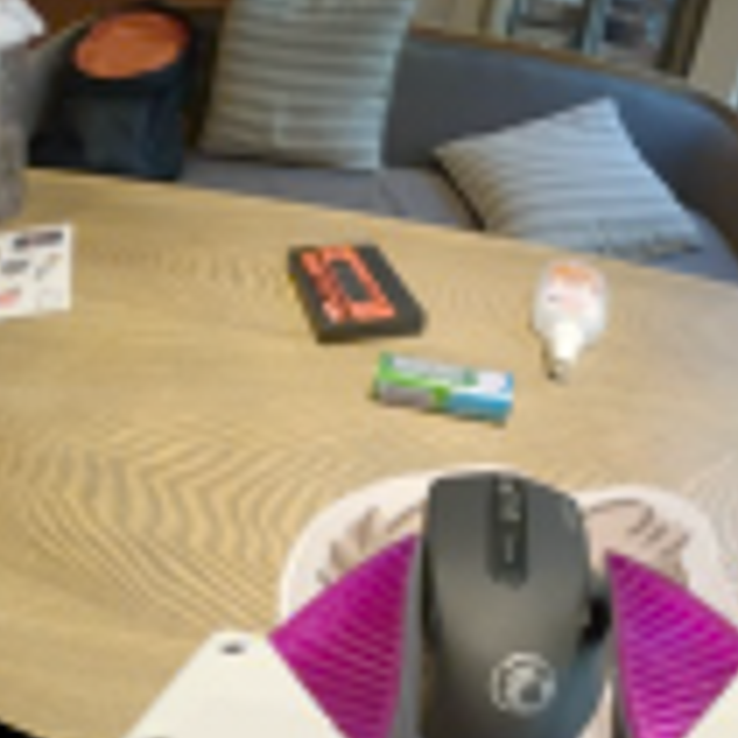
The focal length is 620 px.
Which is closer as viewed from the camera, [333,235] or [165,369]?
[165,369]

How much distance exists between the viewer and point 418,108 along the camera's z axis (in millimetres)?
1337

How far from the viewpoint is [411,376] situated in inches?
14.91

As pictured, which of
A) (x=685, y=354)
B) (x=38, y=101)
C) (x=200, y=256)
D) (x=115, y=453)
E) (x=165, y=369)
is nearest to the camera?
(x=115, y=453)

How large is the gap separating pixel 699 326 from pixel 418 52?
1055 mm

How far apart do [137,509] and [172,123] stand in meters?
1.157

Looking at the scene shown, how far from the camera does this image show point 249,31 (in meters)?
1.247

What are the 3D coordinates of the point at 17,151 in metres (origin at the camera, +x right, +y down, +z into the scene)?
(-0.366, -0.200, 0.508)

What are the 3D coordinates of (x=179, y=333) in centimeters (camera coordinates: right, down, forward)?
(-13.5, -2.3, 41.9)

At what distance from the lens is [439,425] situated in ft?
1.213

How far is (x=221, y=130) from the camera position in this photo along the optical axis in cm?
132.0

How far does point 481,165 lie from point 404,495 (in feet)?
3.523

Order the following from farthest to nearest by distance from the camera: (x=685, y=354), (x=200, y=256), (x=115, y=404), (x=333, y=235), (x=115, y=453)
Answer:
(x=333, y=235) → (x=200, y=256) → (x=685, y=354) → (x=115, y=404) → (x=115, y=453)

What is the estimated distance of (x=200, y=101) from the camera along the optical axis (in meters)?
1.375

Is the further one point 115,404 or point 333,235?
point 333,235

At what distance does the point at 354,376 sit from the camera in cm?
40.2

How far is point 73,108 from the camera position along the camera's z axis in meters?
1.127

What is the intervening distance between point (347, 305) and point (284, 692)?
1.181 feet

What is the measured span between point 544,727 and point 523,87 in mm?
1427

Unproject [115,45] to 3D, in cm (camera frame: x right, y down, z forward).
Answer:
(-63.0, -70.8, 118.6)

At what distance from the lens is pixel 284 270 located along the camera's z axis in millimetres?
507

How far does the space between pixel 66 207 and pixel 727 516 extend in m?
0.642
